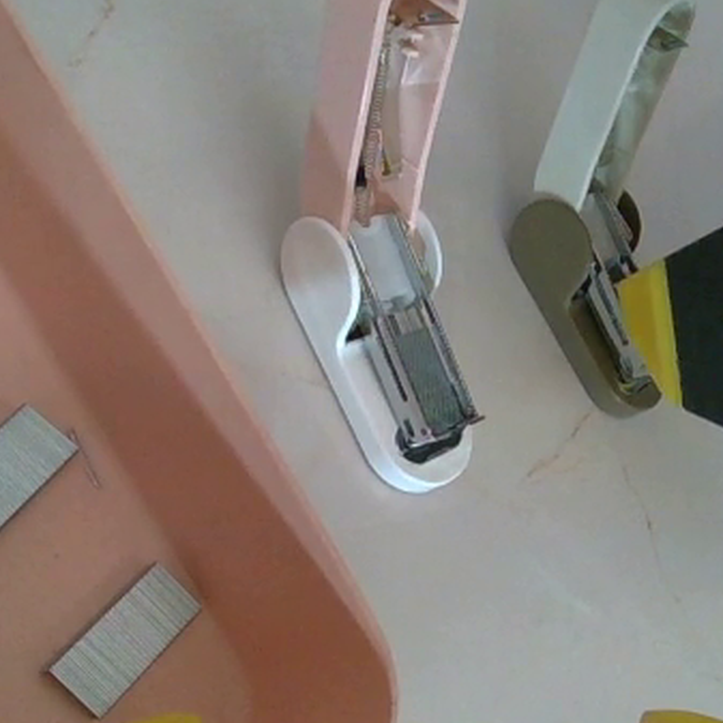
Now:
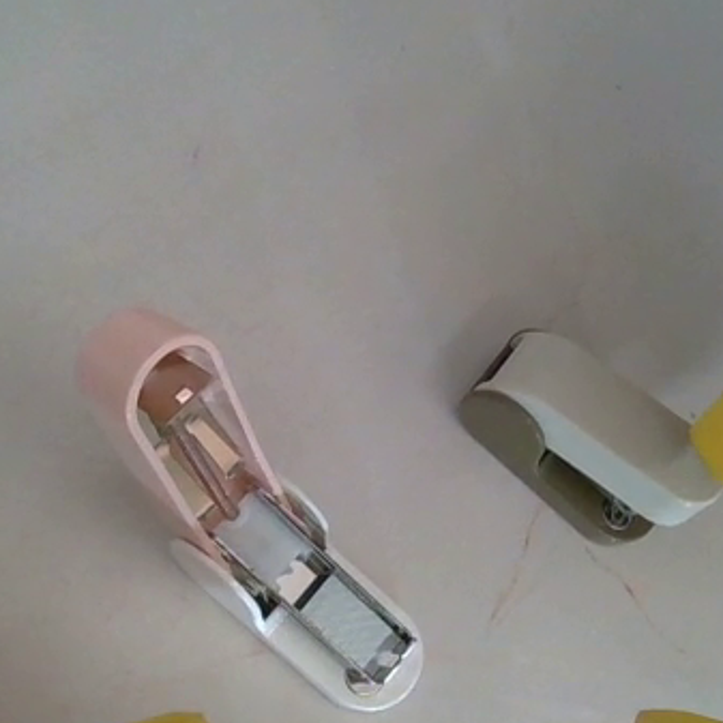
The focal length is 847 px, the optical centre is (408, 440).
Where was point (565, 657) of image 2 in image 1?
[579, 546]
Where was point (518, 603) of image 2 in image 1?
[552, 476]
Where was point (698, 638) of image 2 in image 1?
[694, 596]
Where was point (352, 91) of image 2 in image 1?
[541, 16]
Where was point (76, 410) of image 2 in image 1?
[235, 98]
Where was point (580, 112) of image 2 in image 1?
[706, 138]
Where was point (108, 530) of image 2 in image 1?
[224, 206]
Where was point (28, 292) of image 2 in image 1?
out of view
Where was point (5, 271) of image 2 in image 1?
out of view
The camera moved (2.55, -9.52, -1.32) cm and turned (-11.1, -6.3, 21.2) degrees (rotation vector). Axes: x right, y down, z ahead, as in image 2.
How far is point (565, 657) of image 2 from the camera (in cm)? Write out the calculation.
Match in image 1: (579, 546)
Lens distortion: small
Without the rotation = (579, 546) rotated by (11.1, 6.3, -21.2) degrees = (675, 297)
Parallax in y = 297 − 657 = -360 px
Pixels from centre = 297 − 440 = -143 px
Depth = (focal length × move down − pixels from centre × move ahead) ÷ parallax = (847 × (-9.52) − (-143) × (-1.32)) ÷ (-360) = (-8063.44 − 188.76) ÷ (-360) = -8252.2 ÷ (-360) = 22.9 cm
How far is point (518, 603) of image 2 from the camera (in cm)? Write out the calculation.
Match in image 1: (552, 476)
Lens distortion: small
Without the rotation = (552, 476) rotated by (11.1, 6.3, -21.2) degrees = (624, 238)
Parallax in y = 238 − 603 = -365 px
Pixels from centre = 238 − 440 = -202 px
Depth = (focal length × move down − pixels from centre × move ahead) ÷ parallax = (847 × (-9.52) − (-202) × (-1.32)) ÷ (-365) = (-8063.44 − 266.64) ÷ (-365) = -8330.08 ÷ (-365) = 22.8 cm
